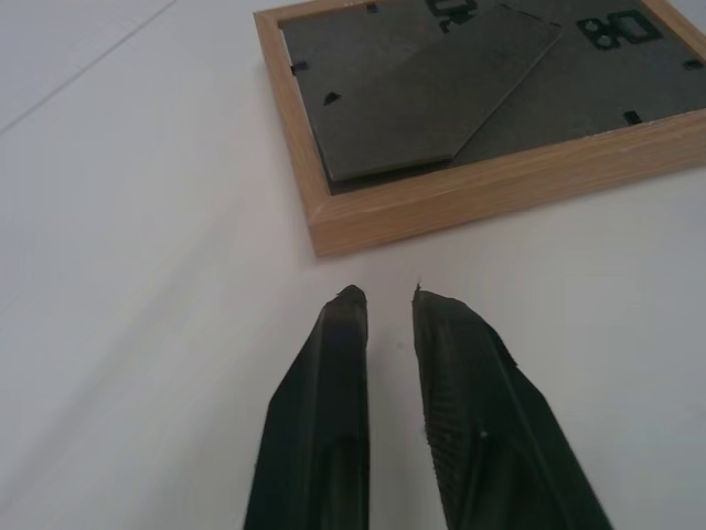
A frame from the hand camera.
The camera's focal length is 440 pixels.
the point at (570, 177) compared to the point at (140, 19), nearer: the point at (570, 177)
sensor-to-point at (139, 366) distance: 13 cm
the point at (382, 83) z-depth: 15 cm
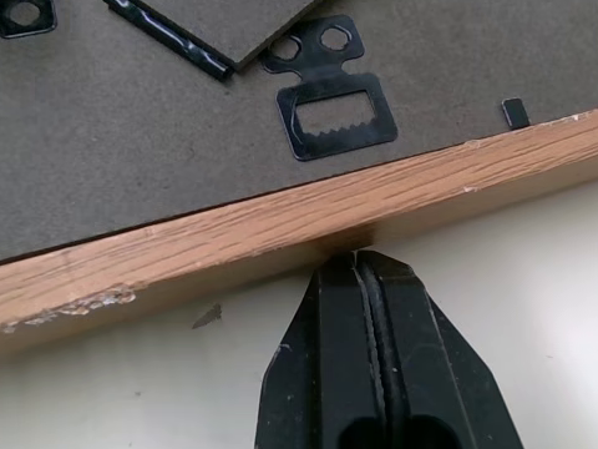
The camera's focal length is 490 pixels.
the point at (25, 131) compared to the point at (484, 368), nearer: the point at (484, 368)
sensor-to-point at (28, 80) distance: 9 cm
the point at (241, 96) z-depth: 9 cm
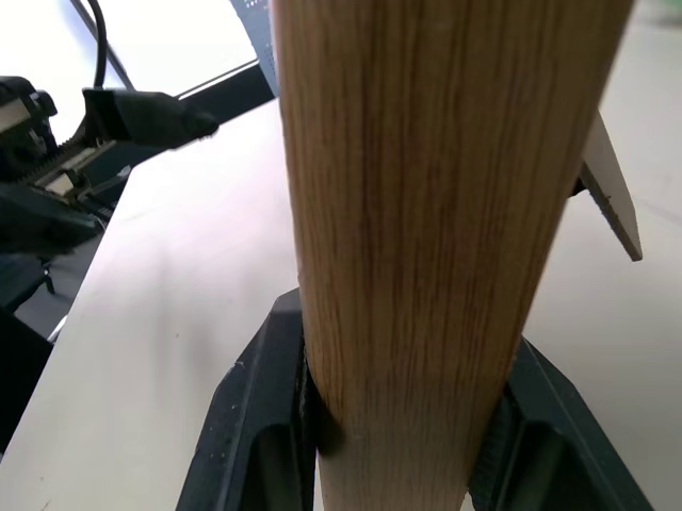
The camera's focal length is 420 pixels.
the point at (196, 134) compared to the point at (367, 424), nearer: the point at (367, 424)
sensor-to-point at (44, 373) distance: 30 cm
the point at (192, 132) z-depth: 19 cm
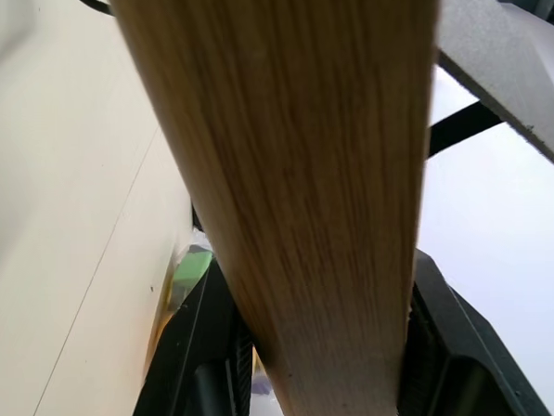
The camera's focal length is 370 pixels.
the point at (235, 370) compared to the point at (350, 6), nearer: the point at (350, 6)
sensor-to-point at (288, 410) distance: 8 cm
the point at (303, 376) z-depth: 7 cm
